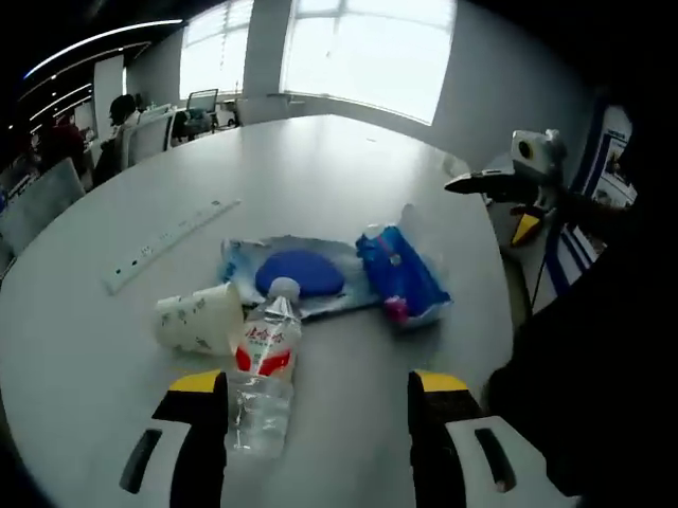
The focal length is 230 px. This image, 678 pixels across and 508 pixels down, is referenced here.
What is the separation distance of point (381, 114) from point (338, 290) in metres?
1.98

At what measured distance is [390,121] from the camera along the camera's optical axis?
1620 mm

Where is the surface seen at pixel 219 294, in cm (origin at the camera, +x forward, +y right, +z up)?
(18.4, -9.9, -2.3)

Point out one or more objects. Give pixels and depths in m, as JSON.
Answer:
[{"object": "tipped paper cup", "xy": [200, 319], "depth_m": 0.173}]

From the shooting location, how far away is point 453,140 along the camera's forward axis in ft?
4.78

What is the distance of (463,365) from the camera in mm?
227

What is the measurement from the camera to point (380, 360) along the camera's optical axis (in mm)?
229

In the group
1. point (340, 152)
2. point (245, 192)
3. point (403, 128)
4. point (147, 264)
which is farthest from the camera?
point (403, 128)

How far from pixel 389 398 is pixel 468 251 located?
12.93 inches

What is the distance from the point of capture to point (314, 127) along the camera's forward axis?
2.902 feet

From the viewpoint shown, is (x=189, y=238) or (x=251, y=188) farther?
(x=251, y=188)

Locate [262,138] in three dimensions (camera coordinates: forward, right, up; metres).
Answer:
(0.716, -0.254, 0.490)

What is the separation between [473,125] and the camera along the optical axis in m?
1.28

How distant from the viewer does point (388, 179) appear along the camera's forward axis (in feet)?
1.78

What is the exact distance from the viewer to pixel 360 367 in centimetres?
22.1

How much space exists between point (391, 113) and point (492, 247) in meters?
1.75

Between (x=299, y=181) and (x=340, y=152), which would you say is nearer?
(x=299, y=181)

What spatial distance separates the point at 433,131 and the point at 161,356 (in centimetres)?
210.8
